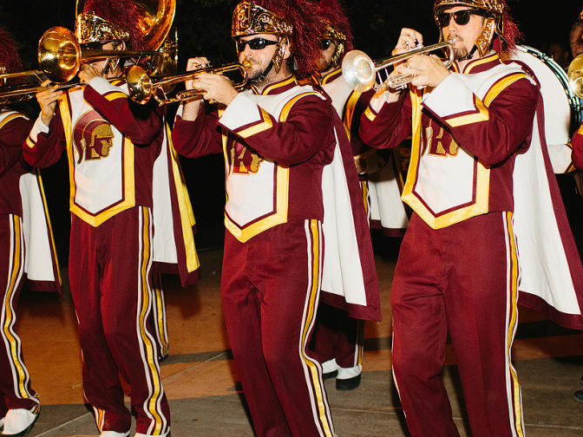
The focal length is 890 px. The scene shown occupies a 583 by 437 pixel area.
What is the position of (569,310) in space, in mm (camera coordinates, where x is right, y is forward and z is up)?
(1163, 3776, -384)

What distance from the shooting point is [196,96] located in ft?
13.3

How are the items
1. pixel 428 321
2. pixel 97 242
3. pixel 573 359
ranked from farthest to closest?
pixel 573 359 → pixel 97 242 → pixel 428 321

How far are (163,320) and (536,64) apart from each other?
128 inches

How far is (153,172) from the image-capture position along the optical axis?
4.84m

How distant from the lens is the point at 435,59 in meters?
3.57

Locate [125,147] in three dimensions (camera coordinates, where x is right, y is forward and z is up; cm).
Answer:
(-86, 458, 37)

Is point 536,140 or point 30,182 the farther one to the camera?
point 30,182

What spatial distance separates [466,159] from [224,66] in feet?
3.91

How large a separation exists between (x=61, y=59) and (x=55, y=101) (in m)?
0.44

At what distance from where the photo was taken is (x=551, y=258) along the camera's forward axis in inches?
151

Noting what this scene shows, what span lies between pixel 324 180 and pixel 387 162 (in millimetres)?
1956

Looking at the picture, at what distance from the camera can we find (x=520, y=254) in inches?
154

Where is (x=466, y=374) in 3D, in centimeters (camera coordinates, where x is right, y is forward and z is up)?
(72, 372, -64)

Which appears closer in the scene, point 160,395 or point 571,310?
point 571,310

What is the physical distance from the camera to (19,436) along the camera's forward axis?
16.4 ft

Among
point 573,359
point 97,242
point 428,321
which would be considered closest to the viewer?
point 428,321

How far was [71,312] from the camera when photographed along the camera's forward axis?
27.2ft

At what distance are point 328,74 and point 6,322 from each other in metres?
2.65

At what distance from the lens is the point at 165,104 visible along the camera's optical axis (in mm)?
4416

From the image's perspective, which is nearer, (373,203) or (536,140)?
(536,140)

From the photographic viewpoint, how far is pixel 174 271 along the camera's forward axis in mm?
5001

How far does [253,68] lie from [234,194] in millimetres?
598
